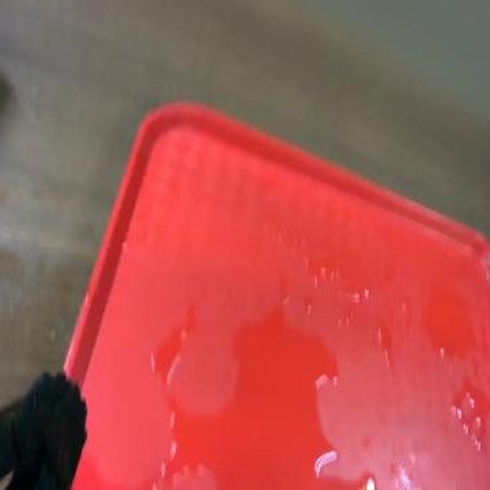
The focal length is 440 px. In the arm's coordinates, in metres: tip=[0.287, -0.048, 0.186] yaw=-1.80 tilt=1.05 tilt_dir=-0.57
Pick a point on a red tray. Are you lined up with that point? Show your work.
Red tray: at (294, 360)
Spot straight below the gripper: (118, 449)
Offset right in the picture ≈ 0.112 m
Offset up in the picture ≈ 0.066 m
Picture right, in the arm's axes = (cos(yaw), sin(yaw)) = (cos(-1.80), sin(-1.80)) = (-0.227, -0.974)
Picture up, in the arm's axes = (-sin(yaw), cos(yaw)) = (0.974, -0.227)
Move = offset right × picture right + offset up × picture up = 0.112 × (-0.227, -0.974) + 0.066 × (0.974, -0.227) = (0.039, -0.124) m
New position = tip + move = (0.287, -0.048) + (0.039, -0.124) = (0.326, -0.172) m
Length of the move = √(0.039² + (-0.124)²) = 0.130 m
Lined up (within 0.02 m)? 0.130 ≥ 0.02, so no
